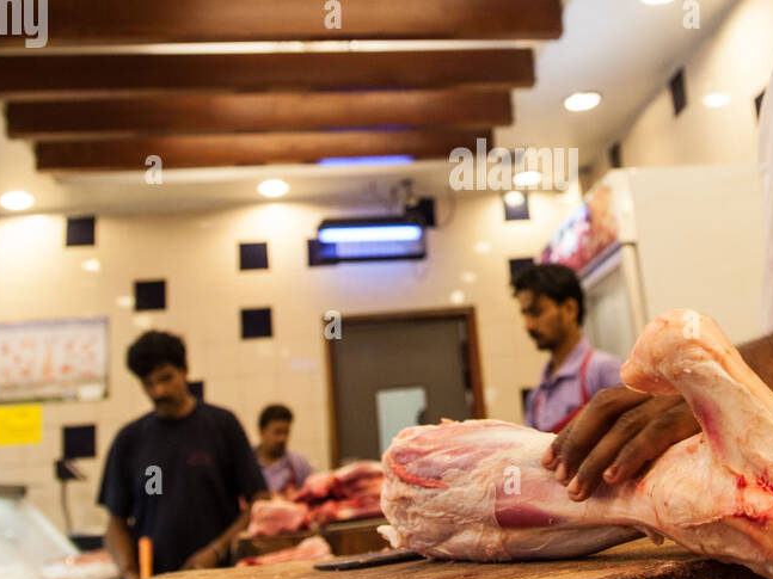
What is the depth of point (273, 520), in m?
3.982
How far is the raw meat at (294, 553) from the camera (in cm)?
340.6
